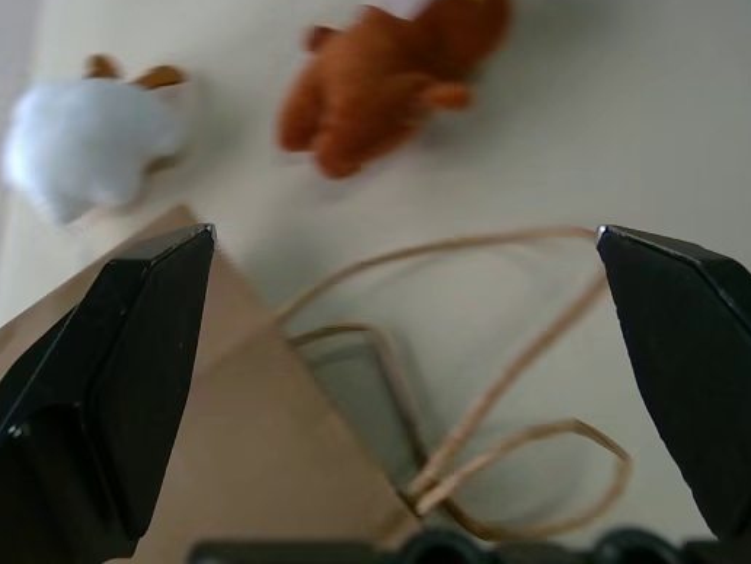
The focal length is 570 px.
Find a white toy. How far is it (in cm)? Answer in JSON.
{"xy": [85, 140], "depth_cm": 24.5}
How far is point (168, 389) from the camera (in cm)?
7.9
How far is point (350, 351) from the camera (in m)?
0.195
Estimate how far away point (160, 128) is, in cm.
26.5
